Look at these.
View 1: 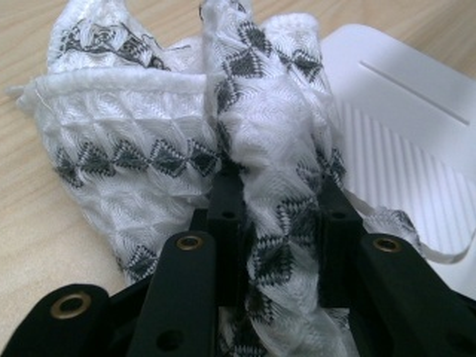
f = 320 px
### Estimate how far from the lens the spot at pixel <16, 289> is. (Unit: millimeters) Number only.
99

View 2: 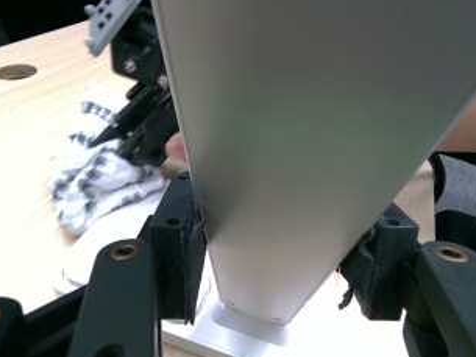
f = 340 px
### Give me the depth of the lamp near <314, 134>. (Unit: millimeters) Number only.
55

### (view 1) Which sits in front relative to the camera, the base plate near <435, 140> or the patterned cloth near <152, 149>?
patterned cloth

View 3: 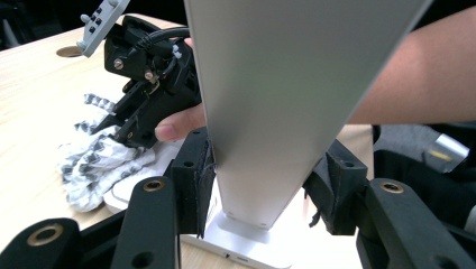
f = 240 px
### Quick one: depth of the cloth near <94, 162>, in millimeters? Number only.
204

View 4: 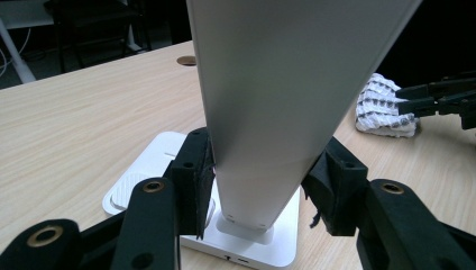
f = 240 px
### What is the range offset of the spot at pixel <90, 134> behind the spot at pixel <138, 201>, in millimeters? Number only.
234

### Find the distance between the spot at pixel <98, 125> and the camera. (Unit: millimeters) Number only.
312

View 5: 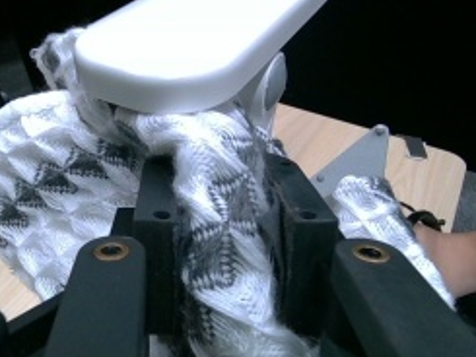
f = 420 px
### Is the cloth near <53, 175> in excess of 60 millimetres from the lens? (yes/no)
yes

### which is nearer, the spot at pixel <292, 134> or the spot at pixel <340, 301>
spot at pixel <340, 301>

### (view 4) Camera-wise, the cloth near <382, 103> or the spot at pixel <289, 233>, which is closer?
spot at pixel <289, 233>

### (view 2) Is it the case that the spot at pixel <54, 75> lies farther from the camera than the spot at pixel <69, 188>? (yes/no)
yes

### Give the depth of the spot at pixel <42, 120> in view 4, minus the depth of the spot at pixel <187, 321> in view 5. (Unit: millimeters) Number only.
225

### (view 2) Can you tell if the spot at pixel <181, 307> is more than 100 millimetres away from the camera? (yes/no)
no

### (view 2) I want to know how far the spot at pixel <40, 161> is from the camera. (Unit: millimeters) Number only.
312

